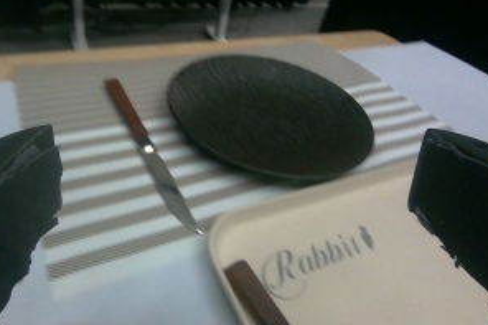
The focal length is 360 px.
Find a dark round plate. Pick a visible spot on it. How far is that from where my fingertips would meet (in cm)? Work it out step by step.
Where the fingertips would meet: at (231, 151), depth ≈ 11.4 cm
Dark round plate: at (266, 114), depth ≈ 37.5 cm
Forward = object depth − fingertip depth = 37.5 − 11.4 = 26.1 cm
Right of the fingertips ≈ 5.8 cm
Down from the fingertips ≈ -2.1 cm
Distance = √(forward² + right² + down²) = √(26.1² + 5.8² + (-2.1)²) = 26.8 cm
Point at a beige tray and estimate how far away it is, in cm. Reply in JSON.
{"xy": [338, 281], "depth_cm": 23.8}
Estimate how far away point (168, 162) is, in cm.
30.8
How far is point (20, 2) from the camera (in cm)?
153.2
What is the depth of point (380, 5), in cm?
144.6
